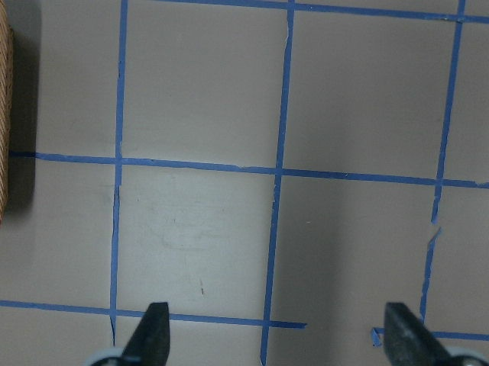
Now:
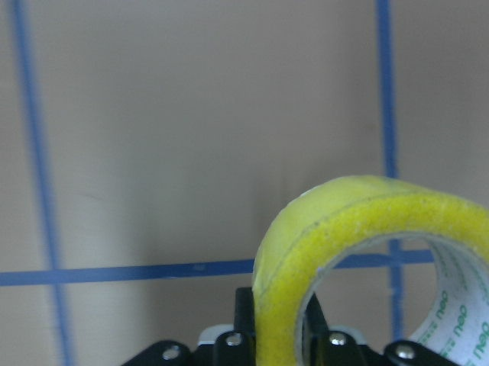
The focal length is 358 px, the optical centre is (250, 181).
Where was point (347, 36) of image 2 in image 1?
[409, 38]
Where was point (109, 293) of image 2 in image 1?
[263, 159]
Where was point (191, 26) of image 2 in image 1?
[332, 22]
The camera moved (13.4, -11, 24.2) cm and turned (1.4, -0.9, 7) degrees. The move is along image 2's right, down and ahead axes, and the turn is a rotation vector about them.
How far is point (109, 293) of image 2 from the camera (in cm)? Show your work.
In image 1: (263, 159)
Lens distortion: small
Without the rotation = (263, 159) rotated by (-1.4, 0.9, -7) degrees = (266, 166)
Shift in x = 266 - 109 = 157 px
Pixels from centre = 266 - 250 = 16 px
Depth = (focal length * move right - pixels from centre * move ahead) / shift = (358 * 13.4 - 16 * 24.2) / 157 = (4797.2 - 387.2) / 157 = 4410 / 157 = 28.1 cm
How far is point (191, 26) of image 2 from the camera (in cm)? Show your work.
In image 1: (332, 22)
Lens distortion: small
Without the rotation = (332, 22) rotated by (-1.4, 0.9, -7) degrees = (318, 23)
Shift in x = 318 - 191 = 127 px
Pixels from centre = 318 - 250 = 68 px
Depth = (focal length * move right - pixels from centre * move ahead) / shift = (358 * 13.4 - 68 * 24.2) / 127 = (4797.2 - 1645.6) / 127 = 3151.6 / 127 = 24.8 cm
